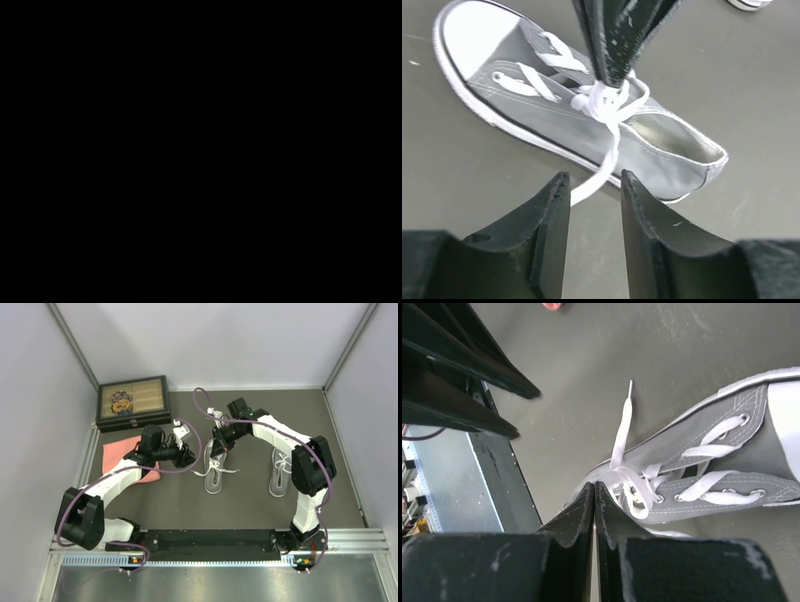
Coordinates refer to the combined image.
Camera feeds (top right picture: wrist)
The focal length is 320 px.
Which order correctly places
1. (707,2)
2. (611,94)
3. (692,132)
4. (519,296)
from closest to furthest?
(519,296)
(611,94)
(692,132)
(707,2)

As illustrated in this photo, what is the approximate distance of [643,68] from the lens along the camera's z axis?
12.69 inches

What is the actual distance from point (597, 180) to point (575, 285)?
0.287 ft

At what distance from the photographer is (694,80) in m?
0.335

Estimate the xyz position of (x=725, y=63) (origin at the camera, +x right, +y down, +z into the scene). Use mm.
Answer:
(139, -95, 350)

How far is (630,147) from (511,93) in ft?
0.342

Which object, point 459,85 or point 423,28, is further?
point 423,28

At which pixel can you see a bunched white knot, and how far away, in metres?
[600, 101], 0.213 metres

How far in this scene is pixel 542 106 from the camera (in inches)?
9.88

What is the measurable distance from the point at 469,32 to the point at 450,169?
11.0cm

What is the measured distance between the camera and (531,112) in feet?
0.824

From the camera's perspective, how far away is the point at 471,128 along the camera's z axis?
0.267 meters

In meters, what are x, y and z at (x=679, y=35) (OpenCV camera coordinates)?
(0.085, -0.125, 0.343)

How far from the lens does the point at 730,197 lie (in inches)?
12.33

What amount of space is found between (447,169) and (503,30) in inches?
4.77

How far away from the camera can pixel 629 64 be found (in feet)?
0.552

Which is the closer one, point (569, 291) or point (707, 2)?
point (569, 291)

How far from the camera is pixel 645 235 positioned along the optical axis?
79 millimetres
